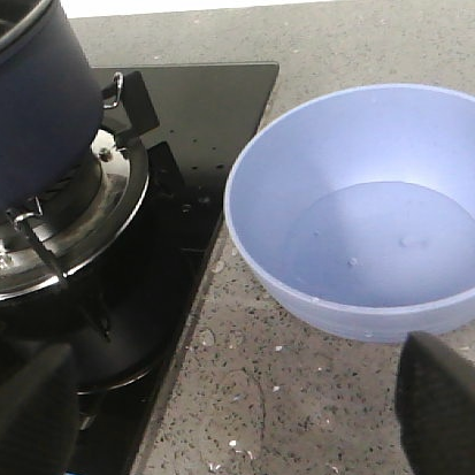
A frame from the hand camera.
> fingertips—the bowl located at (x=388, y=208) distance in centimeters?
23.2
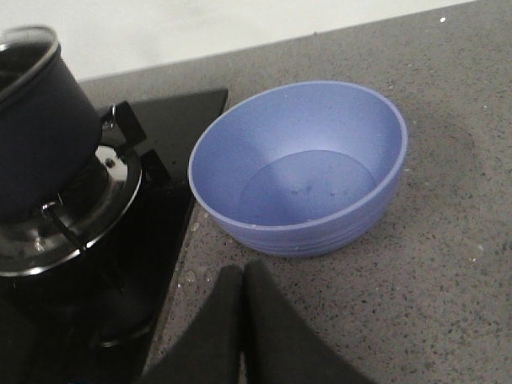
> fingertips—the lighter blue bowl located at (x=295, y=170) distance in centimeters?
23.5
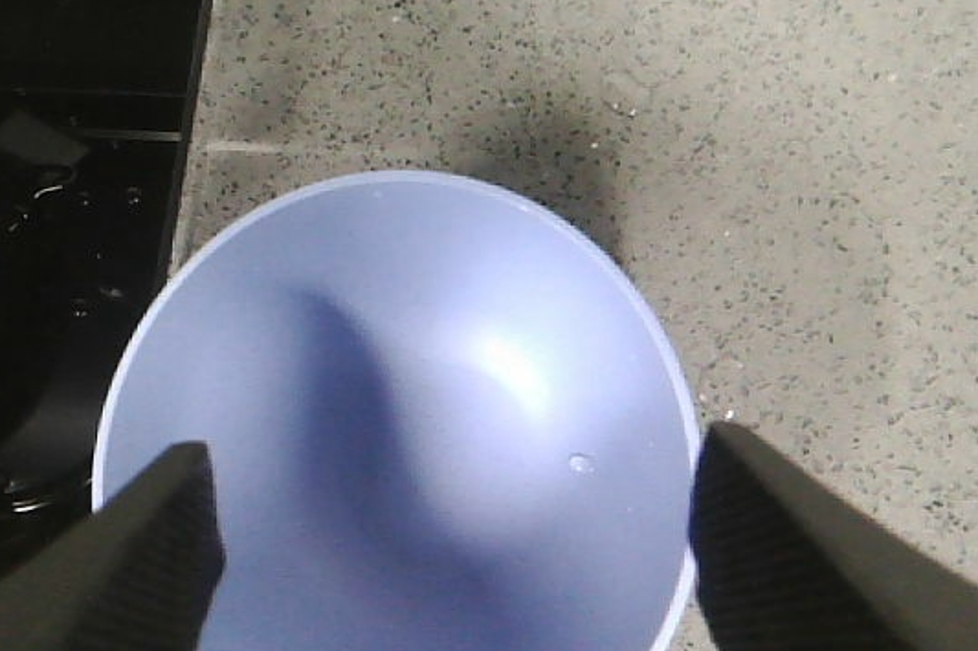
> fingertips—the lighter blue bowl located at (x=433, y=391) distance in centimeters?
16.4
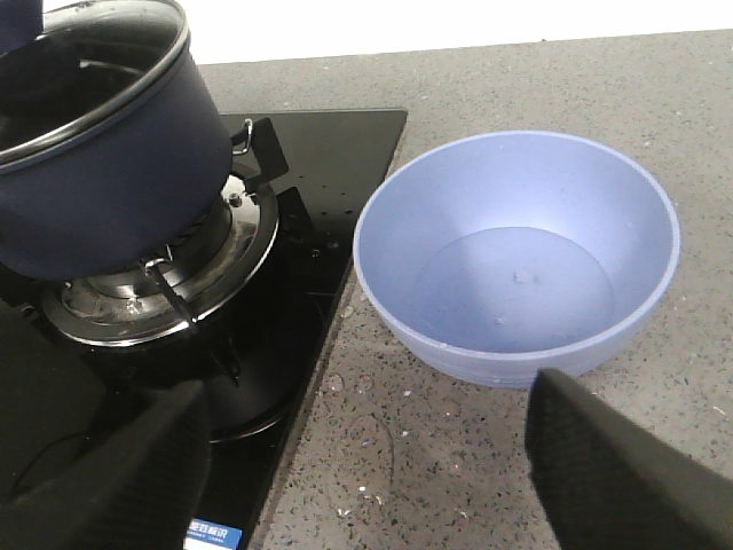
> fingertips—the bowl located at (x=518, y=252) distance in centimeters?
23.2
